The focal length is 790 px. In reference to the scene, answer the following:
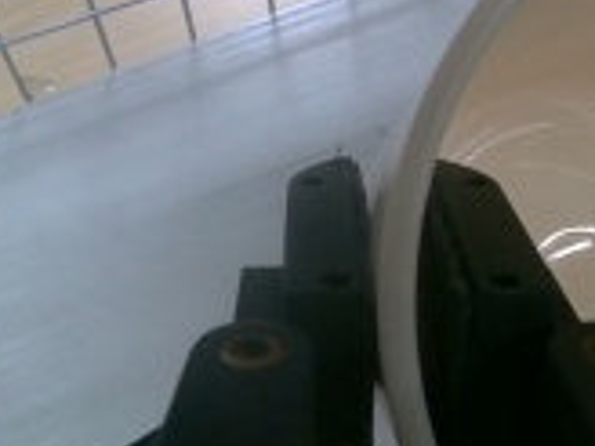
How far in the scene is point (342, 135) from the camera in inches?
8.24

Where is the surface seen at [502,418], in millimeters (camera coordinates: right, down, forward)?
(20, 19, 79)

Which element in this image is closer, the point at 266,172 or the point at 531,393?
the point at 531,393

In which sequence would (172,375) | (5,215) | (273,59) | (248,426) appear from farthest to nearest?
(273,59), (5,215), (172,375), (248,426)

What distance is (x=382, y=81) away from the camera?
0.220 meters

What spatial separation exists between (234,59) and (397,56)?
0.048 meters

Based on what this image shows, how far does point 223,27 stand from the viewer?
0.823ft

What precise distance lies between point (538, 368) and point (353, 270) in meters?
0.021

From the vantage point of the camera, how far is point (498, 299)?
0.076 m

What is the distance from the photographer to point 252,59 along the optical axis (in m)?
0.229

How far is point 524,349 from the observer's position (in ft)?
0.253

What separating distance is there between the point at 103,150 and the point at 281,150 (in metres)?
0.048

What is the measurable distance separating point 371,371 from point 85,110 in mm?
163

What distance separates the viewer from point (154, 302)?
183mm

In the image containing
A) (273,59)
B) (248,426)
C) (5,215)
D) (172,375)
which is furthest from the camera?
(273,59)

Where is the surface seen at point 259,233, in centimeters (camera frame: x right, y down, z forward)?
(-0.9, 0.2, 19.2)

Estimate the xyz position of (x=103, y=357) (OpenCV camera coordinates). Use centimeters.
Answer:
(-4.3, 2.9, 17.6)

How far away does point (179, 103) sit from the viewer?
0.221m

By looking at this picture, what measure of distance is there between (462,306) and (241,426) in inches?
1.04

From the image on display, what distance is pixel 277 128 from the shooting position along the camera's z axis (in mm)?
212

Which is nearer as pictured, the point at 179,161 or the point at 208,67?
the point at 179,161
